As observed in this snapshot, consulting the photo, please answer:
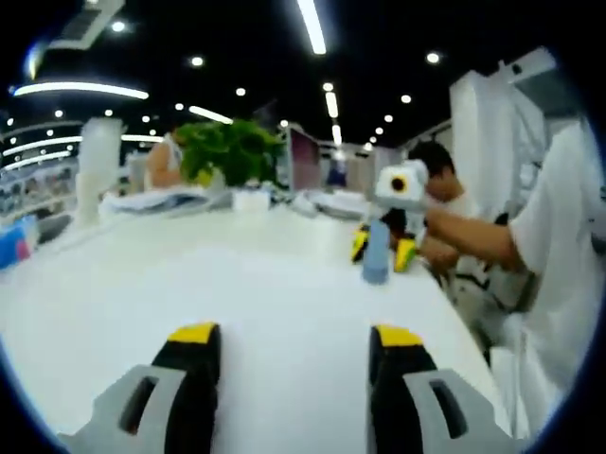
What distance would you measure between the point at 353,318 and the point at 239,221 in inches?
12.71

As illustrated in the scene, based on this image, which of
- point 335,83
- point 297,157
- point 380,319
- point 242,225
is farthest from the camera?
point 335,83

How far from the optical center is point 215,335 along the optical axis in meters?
0.092

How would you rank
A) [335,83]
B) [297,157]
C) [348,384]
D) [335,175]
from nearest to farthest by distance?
[348,384] < [297,157] < [335,83] < [335,175]

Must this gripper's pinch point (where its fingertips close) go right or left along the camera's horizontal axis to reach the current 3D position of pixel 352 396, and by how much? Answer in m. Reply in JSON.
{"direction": "right", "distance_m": 0.029}

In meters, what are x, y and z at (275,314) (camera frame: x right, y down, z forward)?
(-0.020, 0.060, 0.145)

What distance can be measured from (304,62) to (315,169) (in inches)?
121.23

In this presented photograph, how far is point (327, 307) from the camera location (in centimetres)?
15.8

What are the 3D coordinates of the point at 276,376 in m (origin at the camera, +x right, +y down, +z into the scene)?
(-0.014, 0.077, 0.090)

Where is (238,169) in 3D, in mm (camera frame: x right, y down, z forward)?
(-165, -170, 489)

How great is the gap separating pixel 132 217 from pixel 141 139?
5799 mm

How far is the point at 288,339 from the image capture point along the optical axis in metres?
0.121

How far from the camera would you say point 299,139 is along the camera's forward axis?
0.658 metres

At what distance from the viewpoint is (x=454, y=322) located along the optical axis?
5.12 inches

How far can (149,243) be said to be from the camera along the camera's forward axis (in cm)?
24.2

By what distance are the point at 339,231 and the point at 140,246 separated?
13.83 inches

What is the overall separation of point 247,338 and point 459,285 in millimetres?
2426

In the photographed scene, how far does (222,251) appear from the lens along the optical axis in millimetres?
250

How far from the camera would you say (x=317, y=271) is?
21.9 centimetres

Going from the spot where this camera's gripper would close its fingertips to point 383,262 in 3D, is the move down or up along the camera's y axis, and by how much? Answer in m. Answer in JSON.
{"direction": "up", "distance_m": 0.024}

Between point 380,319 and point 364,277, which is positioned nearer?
point 380,319

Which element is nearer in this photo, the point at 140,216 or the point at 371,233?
the point at 371,233

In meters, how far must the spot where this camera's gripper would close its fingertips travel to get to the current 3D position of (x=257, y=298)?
0.052

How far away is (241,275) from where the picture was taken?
0.197m

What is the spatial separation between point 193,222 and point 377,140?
653.8 cm

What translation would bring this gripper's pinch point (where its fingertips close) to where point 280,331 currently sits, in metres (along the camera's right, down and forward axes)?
(-0.012, 0.015, 0.003)

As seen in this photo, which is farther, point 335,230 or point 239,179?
point 239,179
